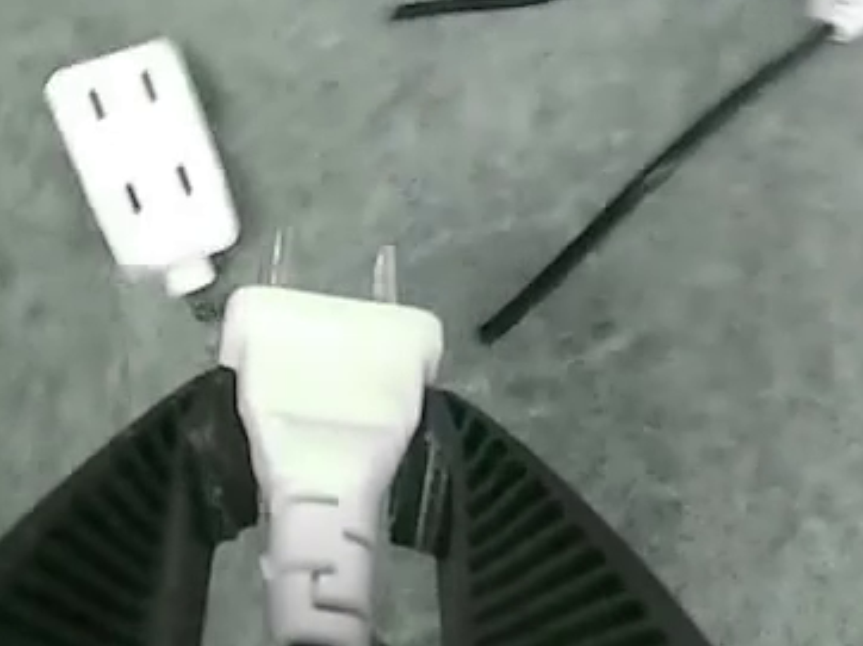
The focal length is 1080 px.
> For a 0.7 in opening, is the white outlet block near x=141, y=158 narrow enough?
no
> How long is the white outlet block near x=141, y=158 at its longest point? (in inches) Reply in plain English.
That's around 2.3 in.
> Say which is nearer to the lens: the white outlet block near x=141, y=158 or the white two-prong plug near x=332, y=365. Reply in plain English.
Going with the white two-prong plug.
